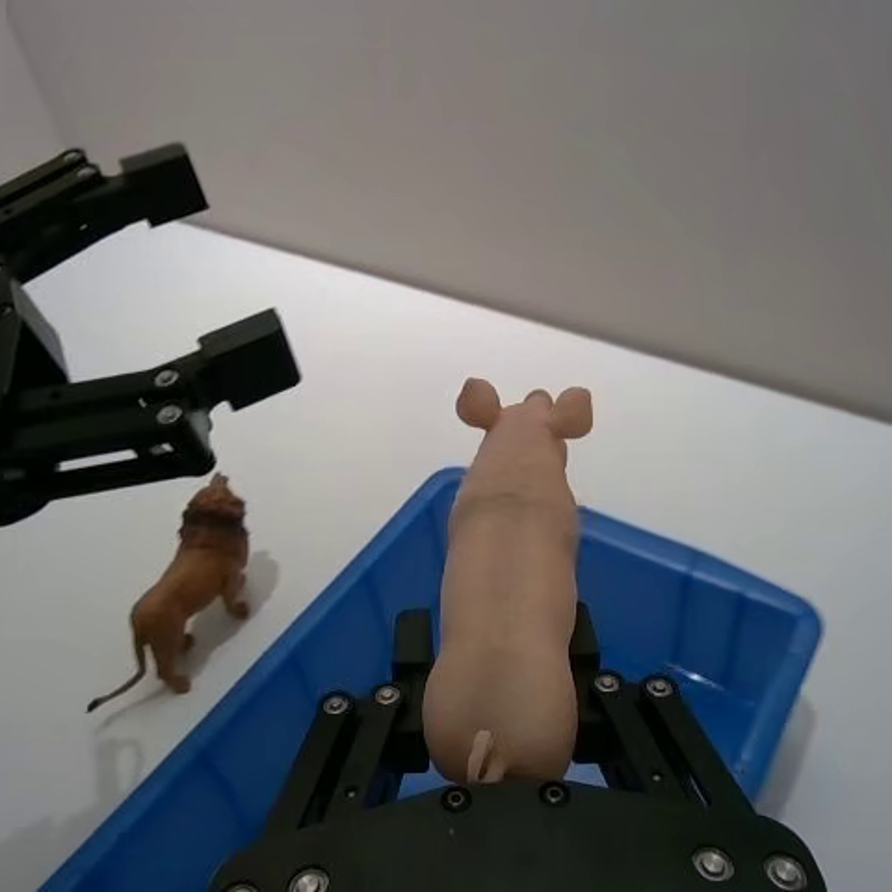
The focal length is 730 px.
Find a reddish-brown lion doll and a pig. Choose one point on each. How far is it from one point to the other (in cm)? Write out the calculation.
Reddish-brown lion doll: at (194, 577), depth ≈ 35.2 cm
Pig: at (511, 556), depth ≈ 15.3 cm
Gap in the image plane ≈ 14.7 cm
Depth gap = 35.2 - 15.3 = 19.9 cm
Distance = √(gap in the image plane² + depth gap²) = √(14.7² + 19.9²) = 24.7 cm
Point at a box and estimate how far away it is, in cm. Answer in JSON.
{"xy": [699, 614], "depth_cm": 30.4}
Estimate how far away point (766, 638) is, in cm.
28.9
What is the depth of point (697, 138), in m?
0.429
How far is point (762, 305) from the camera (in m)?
0.468
